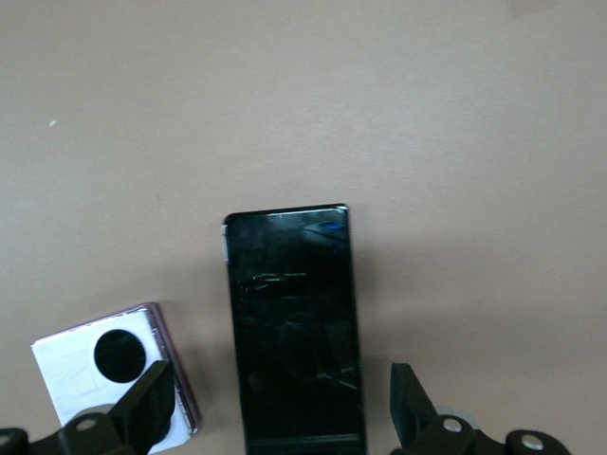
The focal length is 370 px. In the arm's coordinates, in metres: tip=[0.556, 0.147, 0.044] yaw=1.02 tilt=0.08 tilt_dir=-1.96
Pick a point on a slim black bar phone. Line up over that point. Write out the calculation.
Slim black bar phone: at (295, 331)
Going straight down, the gripper lands at: (294, 334)
Error right in the picture ≈ 0.001 m
Error up in the picture ≈ 0.002 m
Picture right, in the arm's axes = (cos(yaw), sin(yaw)) = (cos(1.02), sin(1.02)) = (0.523, 0.852)
Picture up, in the arm's axes = (-sin(yaw), cos(yaw)) = (-0.852, 0.523)
Move = error right × picture right + error up × picture up = 0.001 × (0.523, 0.852) + 0.002 × (-0.852, 0.523) = (-0.001, 0.002) m
Goal = tip + move = (0.556, 0.147) + (-0.001, 0.002) = (0.555, 0.149) m
Length of the move = √((-0.001)² + 0.002²) = 0.002 m
Lined up before the move (within 0.02 m)? 0.002 < 0.02, so yes
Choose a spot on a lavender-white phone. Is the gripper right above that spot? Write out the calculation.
Lavender-white phone: at (109, 365)
Going straight down, the gripper lands at: (294, 334)
Error right in the picture ≈ -0.107 m
Error up in the picture ≈ -0.017 m
Picture right, in the arm's axes = (cos(yaw), sin(yaw)) = (cos(1.02), sin(1.02)) = (0.523, 0.852)
Picture up, in the arm's axes = (-sin(yaw), cos(yaw)) = (-0.852, 0.523)
Move = error right × picture right + error up × picture up = -0.107 × (0.523, 0.852) + (-0.017) × (-0.852, 0.523) = (-0.041, -0.100) m
Goal = tip + move = (0.556, 0.147) + (-0.041, -0.100) = (0.515, 0.047) m
Length of the move = √((-0.041)² + (-0.100)²) = 0.108 m
Lined up (within 0.02 m)? 0.108 ≥ 0.02, so no
